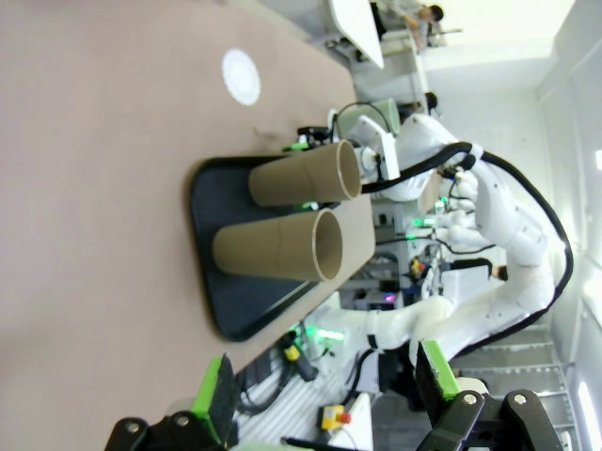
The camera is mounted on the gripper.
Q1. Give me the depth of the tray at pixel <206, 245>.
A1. about 44 cm

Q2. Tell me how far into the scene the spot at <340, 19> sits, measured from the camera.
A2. about 102 cm

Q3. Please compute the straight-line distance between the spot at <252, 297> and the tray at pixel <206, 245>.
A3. about 13 cm

